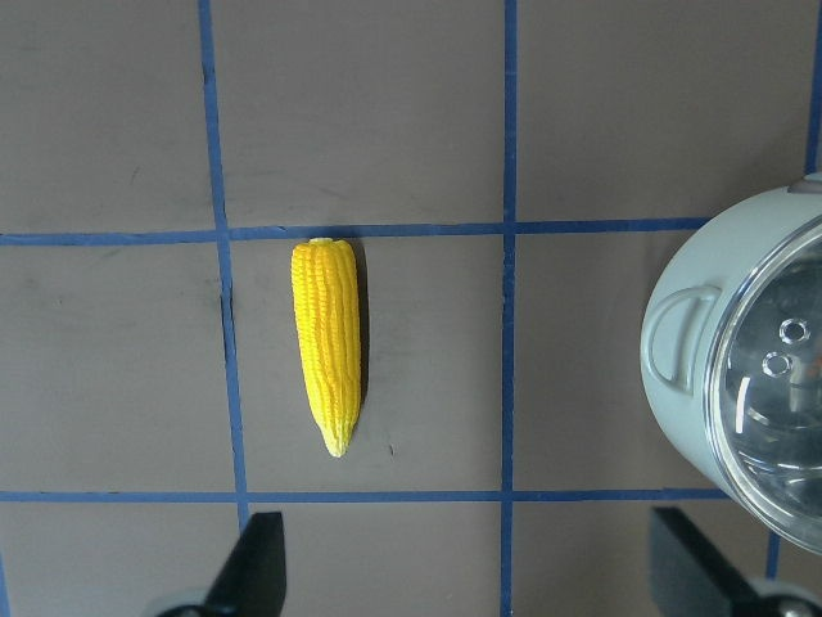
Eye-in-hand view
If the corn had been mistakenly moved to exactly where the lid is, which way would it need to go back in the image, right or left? Left
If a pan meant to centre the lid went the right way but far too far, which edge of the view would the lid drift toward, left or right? Left
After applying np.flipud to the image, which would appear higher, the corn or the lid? The lid
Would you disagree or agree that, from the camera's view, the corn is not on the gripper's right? Agree
